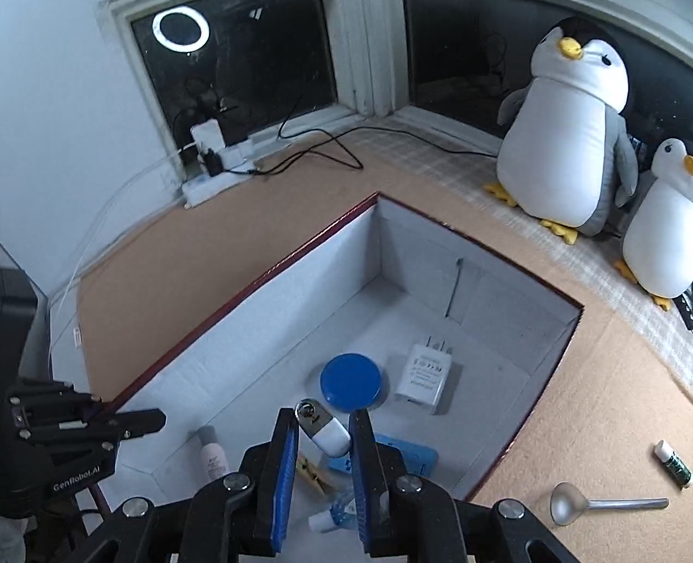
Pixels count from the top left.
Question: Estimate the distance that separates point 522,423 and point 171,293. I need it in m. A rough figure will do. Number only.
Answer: 0.38

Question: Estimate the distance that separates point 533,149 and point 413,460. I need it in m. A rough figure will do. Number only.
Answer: 0.39

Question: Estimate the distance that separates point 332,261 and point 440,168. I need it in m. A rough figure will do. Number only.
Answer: 0.32

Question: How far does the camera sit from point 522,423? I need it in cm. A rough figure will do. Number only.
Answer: 14

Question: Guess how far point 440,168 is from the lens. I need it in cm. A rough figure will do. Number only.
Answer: 50

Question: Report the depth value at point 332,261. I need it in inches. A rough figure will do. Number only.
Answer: 11

